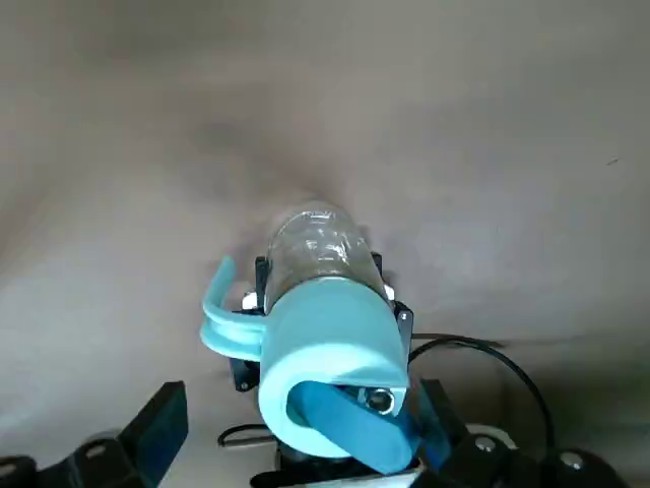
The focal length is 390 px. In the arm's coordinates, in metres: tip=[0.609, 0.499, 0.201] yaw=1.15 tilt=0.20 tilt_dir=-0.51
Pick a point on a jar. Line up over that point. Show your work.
Jar: pixel (317, 243)
Spot straight below the gripper: (304, 383)
Gap right in the picture: about 0.002 m
Gap up in the picture: about 0.032 m
Picture right, in the arm's axes = (cos(yaw), sin(yaw)) = (cos(1.15), sin(1.15)) = (0.408, 0.913)
Picture up, in the arm's axes = (-sin(yaw), cos(yaw)) = (-0.913, 0.408)
Move = gap right * picture right + gap up * picture up = 0.002 * (0.408, 0.913) + 0.032 * (-0.913, 0.408) = (-0.028, 0.015) m
Target = tip + move = (0.609, 0.499) + (-0.028, 0.015) = (0.581, 0.514) m
Length of the move = sqrt((-0.028)^2 + 0.015^2) = 0.032 m
Lined up before moving (within 0.02 m)? 0.032 >= 0.02, so no
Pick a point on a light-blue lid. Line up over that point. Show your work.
Light-blue lid: pixel (330, 356)
Spot straight below the gripper: (304, 383)
Gap right in the picture: about 0.011 m
Gap up in the picture: about 0.025 m
Picture right, in the arm's axes = (cos(yaw), sin(yaw)) = (cos(1.15), sin(1.15)) = (0.408, 0.913)
Picture up, in the arm's axes = (-sin(yaw), cos(yaw)) = (-0.913, 0.408)
Move = gap right * picture right + gap up * picture up = 0.011 * (0.408, 0.913) + 0.025 * (-0.913, 0.408) = (-0.018, 0.020) m
Target = tip + move = (0.609, 0.499) + (-0.018, 0.020) = (0.591, 0.519) m
Length of the move = sqrt((-0.018)^2 + 0.020^2) = 0.027 m
Lined up before moving (within 0.02 m)? 0.027 >= 0.02, so no
